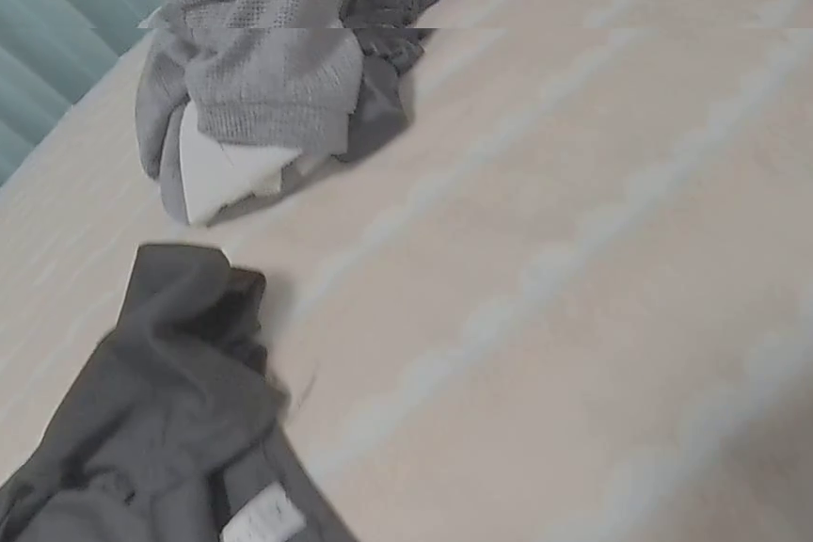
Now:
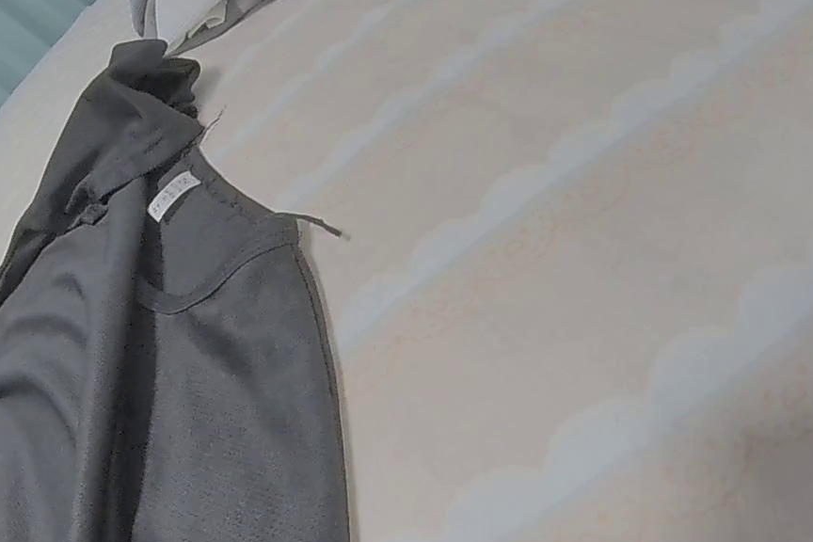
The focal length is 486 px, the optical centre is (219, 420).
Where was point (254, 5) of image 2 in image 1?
[320, 169]
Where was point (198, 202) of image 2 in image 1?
out of view
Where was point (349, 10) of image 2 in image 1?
[493, 226]
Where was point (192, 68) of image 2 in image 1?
[255, 282]
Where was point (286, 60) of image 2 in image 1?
[406, 299]
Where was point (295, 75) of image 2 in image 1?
[432, 340]
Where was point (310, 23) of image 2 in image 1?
[428, 233]
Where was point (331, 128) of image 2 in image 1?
[526, 490]
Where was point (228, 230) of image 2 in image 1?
out of view
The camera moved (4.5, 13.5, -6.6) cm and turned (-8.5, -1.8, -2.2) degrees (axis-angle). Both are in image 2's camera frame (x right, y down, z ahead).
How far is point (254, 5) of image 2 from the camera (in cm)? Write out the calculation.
In image 1: (320, 169)
Lens distortion: too large to triangulate
Depth ≈ 30.0 cm
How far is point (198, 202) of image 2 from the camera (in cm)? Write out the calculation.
In image 1: out of view, so can't triangulate
Depth ≈ 23.5 cm
